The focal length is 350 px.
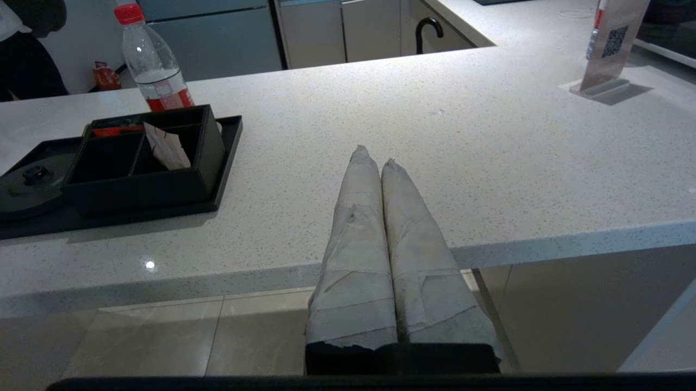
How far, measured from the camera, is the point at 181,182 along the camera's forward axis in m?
0.408

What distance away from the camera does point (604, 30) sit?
0.494m

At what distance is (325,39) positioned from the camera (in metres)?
1.766

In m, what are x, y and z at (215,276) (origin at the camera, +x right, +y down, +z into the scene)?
(-0.137, 0.082, 0.358)

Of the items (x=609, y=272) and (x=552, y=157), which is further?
(x=609, y=272)

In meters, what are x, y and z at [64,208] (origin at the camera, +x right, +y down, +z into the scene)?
(-0.382, 0.014, 0.462)

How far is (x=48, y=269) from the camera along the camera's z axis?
1.254 feet

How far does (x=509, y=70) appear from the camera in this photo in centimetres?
65.0

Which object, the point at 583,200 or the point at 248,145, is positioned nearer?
the point at 583,200

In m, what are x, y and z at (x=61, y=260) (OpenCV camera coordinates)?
(-0.326, 0.071, 0.390)

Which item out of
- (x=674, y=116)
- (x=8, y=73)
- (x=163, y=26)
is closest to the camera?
(x=674, y=116)

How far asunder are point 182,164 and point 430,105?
38.7 cm

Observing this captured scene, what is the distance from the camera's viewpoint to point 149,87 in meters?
0.488

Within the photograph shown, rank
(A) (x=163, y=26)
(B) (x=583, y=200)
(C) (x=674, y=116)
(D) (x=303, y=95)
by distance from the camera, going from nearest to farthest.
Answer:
(B) (x=583, y=200) < (C) (x=674, y=116) < (D) (x=303, y=95) < (A) (x=163, y=26)

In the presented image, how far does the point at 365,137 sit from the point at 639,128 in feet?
1.223

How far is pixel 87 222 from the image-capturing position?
0.428m

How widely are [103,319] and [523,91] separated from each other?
1.569 meters

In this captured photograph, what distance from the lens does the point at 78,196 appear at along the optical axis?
40.8cm

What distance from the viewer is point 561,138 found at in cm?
46.5

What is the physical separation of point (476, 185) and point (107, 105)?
736 millimetres

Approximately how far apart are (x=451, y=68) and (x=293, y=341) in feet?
3.229

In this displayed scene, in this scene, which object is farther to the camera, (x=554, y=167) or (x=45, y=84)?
(x=45, y=84)

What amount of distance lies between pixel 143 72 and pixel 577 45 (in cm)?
80.5
